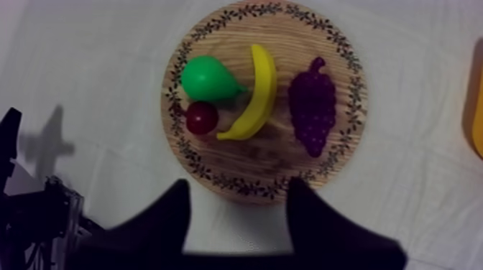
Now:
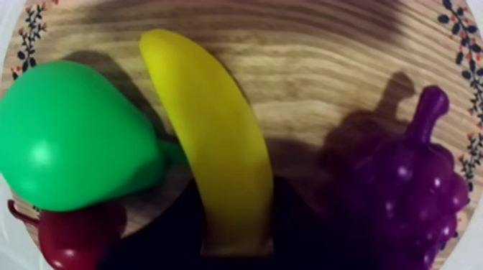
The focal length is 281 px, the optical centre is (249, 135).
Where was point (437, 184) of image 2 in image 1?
[315, 79]
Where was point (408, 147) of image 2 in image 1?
[307, 73]
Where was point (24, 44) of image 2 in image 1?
[178, 58]
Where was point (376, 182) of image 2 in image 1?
[297, 82]
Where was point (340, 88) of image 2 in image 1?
[292, 67]
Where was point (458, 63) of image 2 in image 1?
[337, 52]
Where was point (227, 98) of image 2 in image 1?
[255, 66]
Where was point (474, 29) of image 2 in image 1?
[344, 38]
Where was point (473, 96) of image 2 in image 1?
[348, 63]
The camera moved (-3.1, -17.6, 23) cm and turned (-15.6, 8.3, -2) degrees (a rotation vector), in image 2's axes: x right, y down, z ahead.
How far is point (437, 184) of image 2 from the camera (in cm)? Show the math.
In image 1: (315, 79)
Lens distortion: too large to triangulate
Estimated depth ≈ 8.5 cm
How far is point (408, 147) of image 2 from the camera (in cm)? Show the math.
In image 1: (307, 73)
Lens distortion: too large to triangulate
Estimated depth ≈ 9.4 cm
